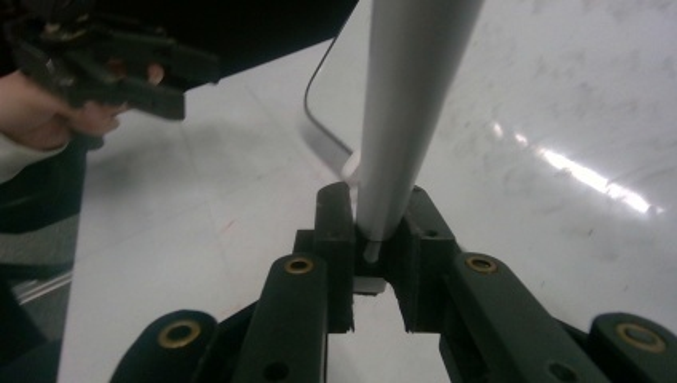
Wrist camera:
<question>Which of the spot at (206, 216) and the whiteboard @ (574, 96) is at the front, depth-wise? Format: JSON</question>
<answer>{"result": "whiteboard @ (574, 96)"}</answer>
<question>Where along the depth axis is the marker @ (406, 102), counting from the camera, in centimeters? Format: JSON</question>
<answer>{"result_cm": 4.4}</answer>
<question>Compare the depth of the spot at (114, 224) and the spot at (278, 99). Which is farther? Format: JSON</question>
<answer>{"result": "spot at (278, 99)"}</answer>
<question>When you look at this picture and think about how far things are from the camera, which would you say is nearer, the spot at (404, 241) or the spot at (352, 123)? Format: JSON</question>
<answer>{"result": "spot at (404, 241)"}</answer>
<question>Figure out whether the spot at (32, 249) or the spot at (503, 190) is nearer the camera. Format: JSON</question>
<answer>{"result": "spot at (503, 190)"}</answer>
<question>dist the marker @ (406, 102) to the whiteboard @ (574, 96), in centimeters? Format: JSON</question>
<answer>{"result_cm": 15.5}</answer>
